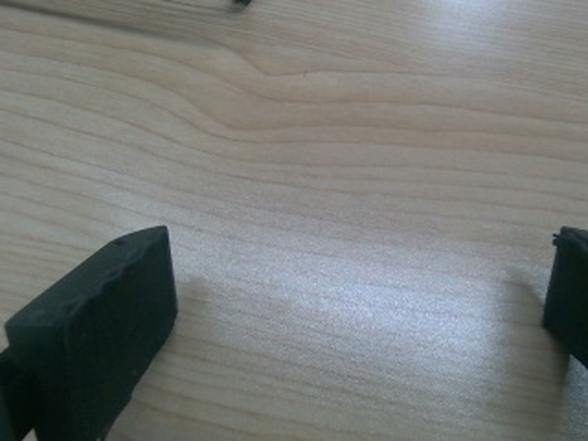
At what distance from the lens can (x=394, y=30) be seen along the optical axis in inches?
5.65

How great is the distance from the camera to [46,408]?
58 millimetres

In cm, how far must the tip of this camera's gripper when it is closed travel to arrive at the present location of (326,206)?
1.3

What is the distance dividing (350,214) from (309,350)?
3.8 cm

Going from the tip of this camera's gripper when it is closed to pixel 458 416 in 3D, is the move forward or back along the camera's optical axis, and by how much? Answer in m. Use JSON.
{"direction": "back", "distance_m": 0.025}

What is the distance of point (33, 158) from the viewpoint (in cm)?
12.7

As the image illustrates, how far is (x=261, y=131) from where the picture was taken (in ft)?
0.414

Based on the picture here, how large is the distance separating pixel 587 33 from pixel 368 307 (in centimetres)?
13.2

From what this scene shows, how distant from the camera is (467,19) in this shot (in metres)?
0.144

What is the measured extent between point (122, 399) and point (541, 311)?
95 millimetres

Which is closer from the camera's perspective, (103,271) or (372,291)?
(103,271)

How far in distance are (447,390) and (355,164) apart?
6.5 cm

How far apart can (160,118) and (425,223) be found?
0.088m

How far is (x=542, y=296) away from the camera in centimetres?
9.7

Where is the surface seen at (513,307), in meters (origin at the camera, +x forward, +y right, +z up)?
(0.096, 0.055, -0.022)

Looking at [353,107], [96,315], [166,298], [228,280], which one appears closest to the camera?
[96,315]

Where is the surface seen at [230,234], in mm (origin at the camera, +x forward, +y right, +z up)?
(111, -17, -4)

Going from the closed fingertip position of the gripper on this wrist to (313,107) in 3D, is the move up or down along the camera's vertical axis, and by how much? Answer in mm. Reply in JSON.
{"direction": "up", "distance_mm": 43}

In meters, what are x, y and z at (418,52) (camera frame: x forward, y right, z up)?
(0.138, 0.044, 0.060)

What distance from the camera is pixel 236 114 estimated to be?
130mm

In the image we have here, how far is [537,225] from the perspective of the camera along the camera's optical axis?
0.348 ft

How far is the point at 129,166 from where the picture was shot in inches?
4.85

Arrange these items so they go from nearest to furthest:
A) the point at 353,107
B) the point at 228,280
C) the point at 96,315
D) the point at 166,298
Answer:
the point at 96,315, the point at 166,298, the point at 228,280, the point at 353,107

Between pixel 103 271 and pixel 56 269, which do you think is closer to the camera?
pixel 103 271

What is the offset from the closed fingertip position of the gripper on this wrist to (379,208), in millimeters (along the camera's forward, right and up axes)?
(0, 7, 10)

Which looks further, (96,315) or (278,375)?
(278,375)
